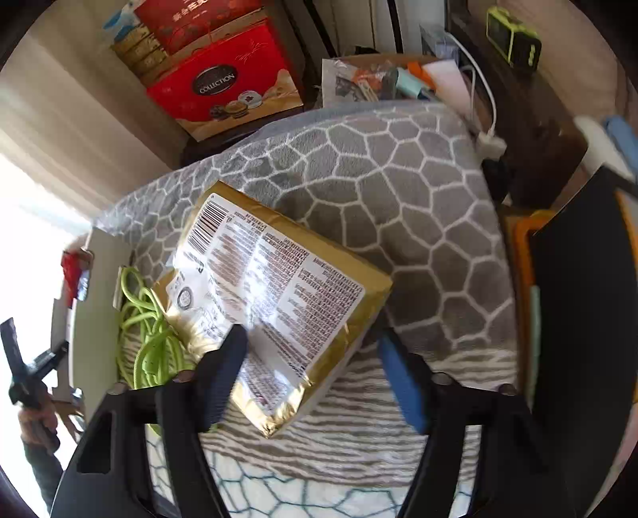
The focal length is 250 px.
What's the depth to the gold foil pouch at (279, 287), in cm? 11.2
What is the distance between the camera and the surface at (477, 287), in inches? 5.1
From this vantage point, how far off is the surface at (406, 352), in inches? 3.5
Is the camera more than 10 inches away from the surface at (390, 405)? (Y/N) N
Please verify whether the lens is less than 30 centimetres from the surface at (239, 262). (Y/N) Y
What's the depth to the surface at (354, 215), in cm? 16.9
